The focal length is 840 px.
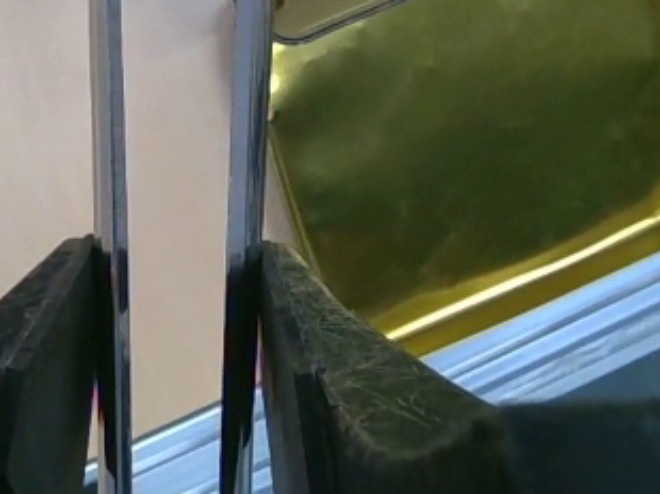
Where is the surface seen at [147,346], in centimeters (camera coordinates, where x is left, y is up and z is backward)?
(7.4, -4.0, -33.5)

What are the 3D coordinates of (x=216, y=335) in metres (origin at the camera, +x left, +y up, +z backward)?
(0.047, -0.036, -0.344)

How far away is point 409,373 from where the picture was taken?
0.088m

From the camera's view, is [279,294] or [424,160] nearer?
[279,294]

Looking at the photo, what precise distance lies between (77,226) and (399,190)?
0.126 meters

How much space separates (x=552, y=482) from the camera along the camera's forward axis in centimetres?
3.5

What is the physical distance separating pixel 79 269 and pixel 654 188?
1.067 feet

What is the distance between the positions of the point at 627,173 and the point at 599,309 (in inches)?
2.93

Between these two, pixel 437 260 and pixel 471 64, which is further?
pixel 437 260

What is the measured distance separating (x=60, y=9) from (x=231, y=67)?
62 mm

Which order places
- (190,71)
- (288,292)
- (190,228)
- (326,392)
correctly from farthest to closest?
(190,228) → (190,71) → (288,292) → (326,392)

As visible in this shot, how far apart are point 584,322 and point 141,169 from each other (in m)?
0.235

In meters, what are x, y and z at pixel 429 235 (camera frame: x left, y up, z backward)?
(-0.040, 0.005, -0.355)

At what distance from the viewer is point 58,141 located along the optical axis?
0.275 metres

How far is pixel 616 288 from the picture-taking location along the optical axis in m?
0.416

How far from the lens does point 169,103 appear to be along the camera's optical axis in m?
0.282

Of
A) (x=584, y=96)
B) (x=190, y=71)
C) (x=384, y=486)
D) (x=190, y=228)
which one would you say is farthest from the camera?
(x=584, y=96)

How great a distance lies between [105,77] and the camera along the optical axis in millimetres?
268

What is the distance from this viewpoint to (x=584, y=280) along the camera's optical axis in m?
0.391

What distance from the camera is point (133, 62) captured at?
0.884 feet

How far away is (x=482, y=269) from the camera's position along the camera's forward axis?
1.236ft

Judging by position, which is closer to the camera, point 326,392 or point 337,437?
point 337,437

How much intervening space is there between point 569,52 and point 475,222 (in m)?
0.078
